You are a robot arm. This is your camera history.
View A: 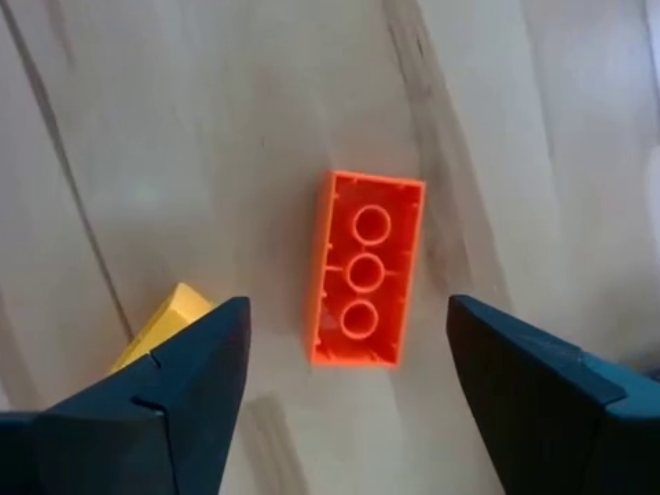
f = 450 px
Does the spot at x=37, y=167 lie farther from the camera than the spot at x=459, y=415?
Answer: No
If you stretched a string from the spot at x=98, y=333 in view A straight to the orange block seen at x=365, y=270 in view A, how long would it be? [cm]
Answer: 9.4
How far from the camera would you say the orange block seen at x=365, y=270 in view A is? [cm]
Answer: 15.1
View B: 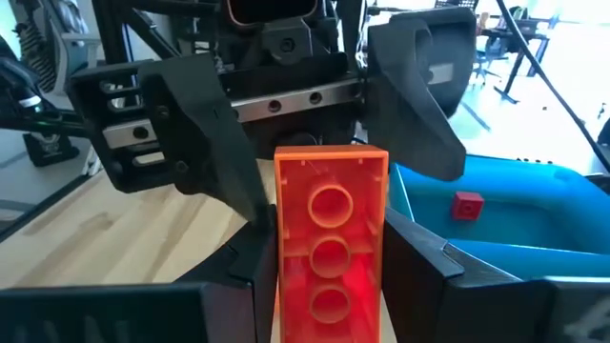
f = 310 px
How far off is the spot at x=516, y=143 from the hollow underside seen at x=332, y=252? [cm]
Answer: 311.6
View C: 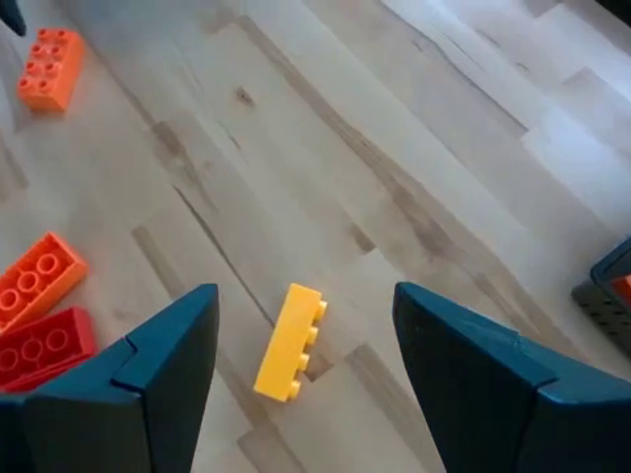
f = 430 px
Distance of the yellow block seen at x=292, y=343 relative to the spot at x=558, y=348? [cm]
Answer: 16.5
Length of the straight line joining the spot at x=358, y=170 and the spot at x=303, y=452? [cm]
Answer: 18.8
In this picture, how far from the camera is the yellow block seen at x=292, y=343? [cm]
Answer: 24.3
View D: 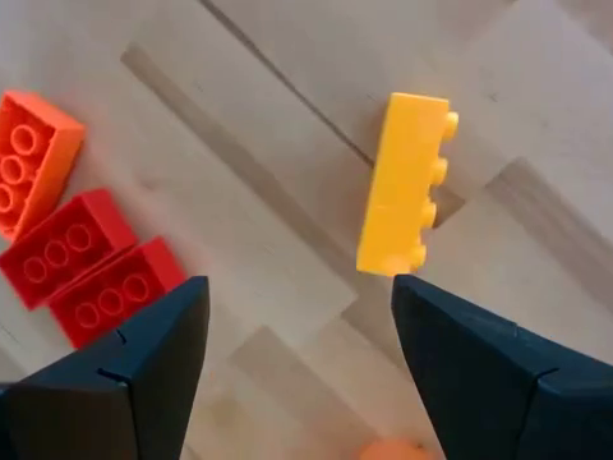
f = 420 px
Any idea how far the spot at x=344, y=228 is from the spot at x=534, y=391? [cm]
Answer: 12.4
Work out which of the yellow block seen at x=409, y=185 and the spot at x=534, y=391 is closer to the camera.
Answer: spot at x=534, y=391
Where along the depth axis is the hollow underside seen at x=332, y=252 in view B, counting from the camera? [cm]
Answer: 9.3
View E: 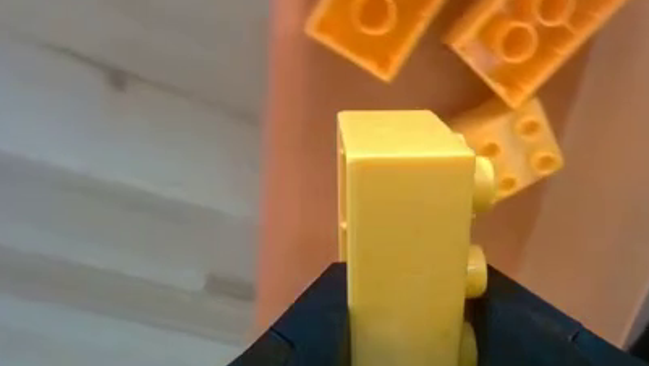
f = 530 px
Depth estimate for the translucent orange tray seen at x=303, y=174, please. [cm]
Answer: 22.3
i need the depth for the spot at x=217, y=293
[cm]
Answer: 25.3
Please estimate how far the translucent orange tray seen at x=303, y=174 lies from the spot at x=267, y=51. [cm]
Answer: 5.2
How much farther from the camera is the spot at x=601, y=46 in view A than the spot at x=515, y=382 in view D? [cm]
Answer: 11.2
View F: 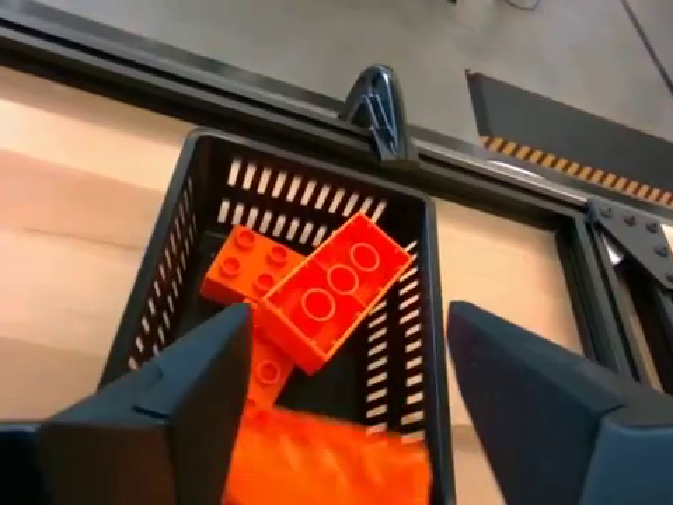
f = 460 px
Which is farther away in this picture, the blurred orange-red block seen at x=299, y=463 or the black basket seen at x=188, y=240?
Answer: black basket
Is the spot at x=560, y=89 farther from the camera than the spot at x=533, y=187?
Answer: Yes
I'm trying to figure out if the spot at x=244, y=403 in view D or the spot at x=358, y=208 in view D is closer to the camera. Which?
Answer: spot at x=358, y=208 in view D
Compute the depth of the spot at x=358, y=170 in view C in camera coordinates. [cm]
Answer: 31.1
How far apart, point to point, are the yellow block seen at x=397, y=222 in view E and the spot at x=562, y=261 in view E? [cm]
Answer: 17.1
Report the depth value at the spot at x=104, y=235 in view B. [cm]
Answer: 36.0
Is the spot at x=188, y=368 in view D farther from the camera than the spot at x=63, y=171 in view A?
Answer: No
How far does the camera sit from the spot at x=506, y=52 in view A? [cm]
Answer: 17.3
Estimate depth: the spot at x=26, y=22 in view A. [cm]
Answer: 13.5
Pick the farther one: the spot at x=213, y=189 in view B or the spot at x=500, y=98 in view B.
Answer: spot at x=500, y=98 in view B
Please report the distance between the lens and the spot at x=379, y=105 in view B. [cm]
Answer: 13.3
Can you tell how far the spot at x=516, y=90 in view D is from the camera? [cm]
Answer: 16.4
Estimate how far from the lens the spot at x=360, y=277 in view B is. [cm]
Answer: 9.4
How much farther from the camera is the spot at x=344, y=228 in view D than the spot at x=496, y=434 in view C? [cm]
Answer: 11.2
